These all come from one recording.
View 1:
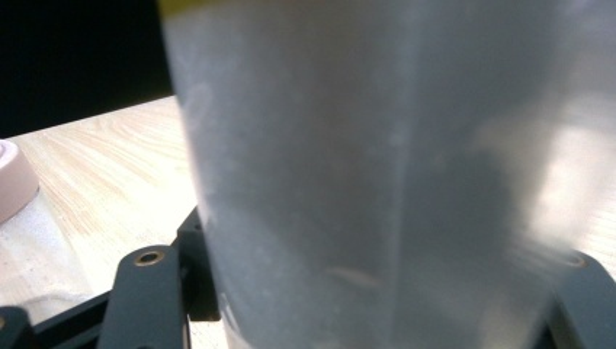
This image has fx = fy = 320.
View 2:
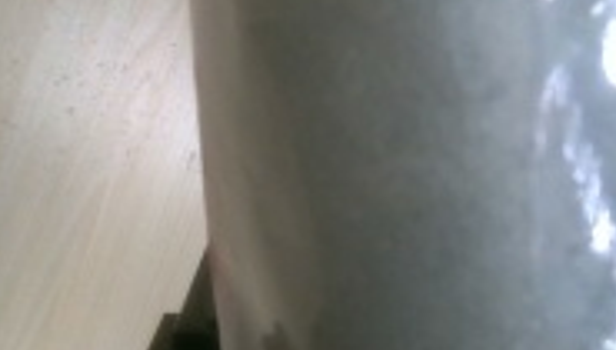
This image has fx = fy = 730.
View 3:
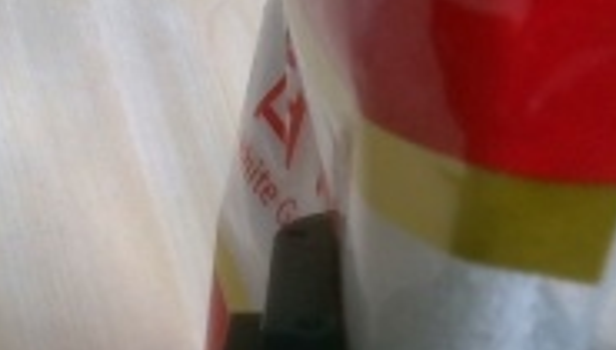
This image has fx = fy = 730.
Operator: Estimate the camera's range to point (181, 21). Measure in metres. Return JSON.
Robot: {"answer_m": 0.282}
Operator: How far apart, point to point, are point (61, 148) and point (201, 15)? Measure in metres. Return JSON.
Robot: {"answer_m": 0.098}
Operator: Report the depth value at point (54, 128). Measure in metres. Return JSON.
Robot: {"answer_m": 0.219}
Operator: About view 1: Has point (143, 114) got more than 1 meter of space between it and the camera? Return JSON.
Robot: {"answer": false}
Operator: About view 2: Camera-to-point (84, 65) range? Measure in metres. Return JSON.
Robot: {"answer_m": 0.245}
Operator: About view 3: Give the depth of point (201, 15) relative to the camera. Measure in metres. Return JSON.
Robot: {"answer_m": 0.292}
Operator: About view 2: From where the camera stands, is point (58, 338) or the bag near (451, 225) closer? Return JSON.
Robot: {"answer": "bag near (451, 225)"}
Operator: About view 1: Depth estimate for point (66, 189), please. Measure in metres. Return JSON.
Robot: {"answer_m": 0.274}
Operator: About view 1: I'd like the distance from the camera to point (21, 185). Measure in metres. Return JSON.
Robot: {"answer_m": 0.123}
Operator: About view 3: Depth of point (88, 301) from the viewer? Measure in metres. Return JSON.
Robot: {"answer_m": 0.198}
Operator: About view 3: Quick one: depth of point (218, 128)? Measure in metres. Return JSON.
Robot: {"answer_m": 0.268}
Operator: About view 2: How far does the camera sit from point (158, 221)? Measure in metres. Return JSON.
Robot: {"answer_m": 0.302}
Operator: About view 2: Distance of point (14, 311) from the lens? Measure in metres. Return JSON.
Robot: {"answer_m": 0.246}
